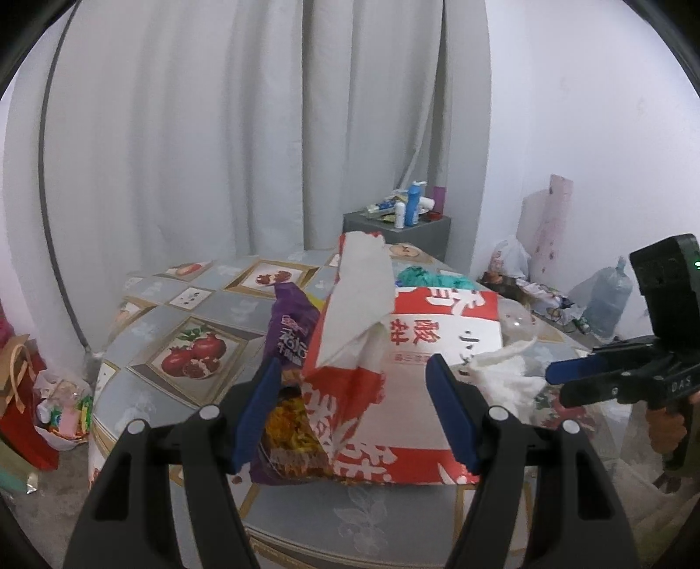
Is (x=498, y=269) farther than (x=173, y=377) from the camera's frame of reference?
Yes

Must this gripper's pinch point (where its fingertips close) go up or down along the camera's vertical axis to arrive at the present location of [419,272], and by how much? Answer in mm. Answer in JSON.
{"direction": "up", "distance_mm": 67}

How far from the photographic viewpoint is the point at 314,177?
1.02 metres

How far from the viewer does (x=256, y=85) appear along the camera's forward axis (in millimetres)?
757

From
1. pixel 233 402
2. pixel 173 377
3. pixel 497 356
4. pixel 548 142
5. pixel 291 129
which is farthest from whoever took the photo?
pixel 548 142

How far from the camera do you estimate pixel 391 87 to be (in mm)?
1041

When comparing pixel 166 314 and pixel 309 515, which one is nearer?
pixel 309 515

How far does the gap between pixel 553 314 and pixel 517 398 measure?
1.43 metres

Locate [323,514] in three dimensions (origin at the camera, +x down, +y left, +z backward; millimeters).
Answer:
(150, 17, -136)

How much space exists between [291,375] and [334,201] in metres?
1.01

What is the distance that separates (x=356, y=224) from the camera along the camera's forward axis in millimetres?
1131

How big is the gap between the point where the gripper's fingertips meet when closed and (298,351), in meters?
0.11

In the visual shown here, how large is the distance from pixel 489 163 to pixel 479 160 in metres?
0.06

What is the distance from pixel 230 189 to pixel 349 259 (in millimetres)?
1032

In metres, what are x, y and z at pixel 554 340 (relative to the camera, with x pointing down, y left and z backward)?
(0.068, -0.303, -0.306)

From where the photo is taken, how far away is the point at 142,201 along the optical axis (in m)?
0.78

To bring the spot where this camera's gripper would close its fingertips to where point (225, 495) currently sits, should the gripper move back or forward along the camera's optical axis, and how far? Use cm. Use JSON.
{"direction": "back", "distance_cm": 8.7}

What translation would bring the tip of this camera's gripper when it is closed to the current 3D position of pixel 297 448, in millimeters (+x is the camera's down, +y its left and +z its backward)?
(67, 34, -24)

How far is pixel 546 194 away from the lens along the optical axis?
49.29 inches

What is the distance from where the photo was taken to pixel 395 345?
21.4 cm

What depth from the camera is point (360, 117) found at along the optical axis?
3.408ft

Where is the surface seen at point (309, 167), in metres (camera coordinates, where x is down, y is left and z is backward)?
(-0.517, 0.161, -1.001)

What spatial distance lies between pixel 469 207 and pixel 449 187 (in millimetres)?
182

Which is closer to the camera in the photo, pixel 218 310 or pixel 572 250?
pixel 218 310

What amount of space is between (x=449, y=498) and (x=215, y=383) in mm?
234

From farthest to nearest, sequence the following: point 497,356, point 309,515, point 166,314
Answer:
1. point 166,314
2. point 497,356
3. point 309,515

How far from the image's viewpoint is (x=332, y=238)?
1174 millimetres
